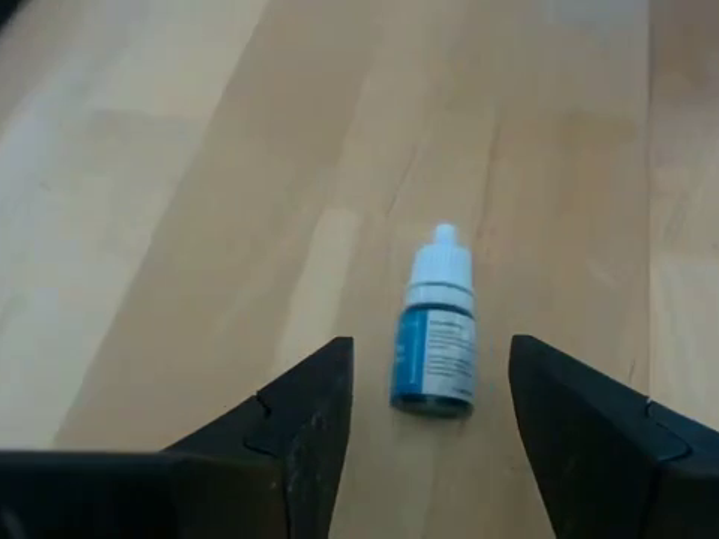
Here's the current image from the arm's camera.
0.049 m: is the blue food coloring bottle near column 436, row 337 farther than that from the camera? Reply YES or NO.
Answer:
YES
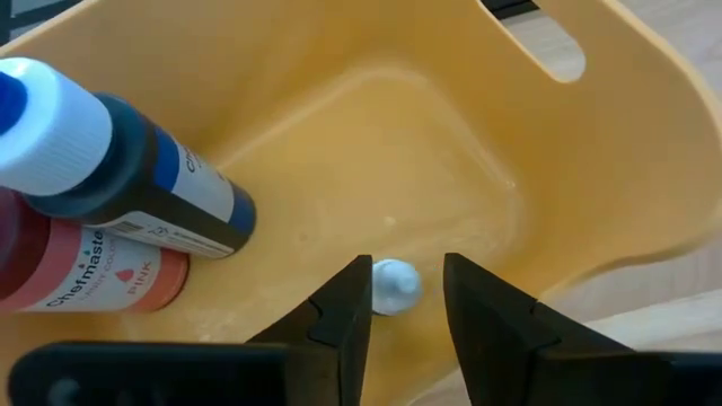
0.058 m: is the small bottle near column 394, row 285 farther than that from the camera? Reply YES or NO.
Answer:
YES
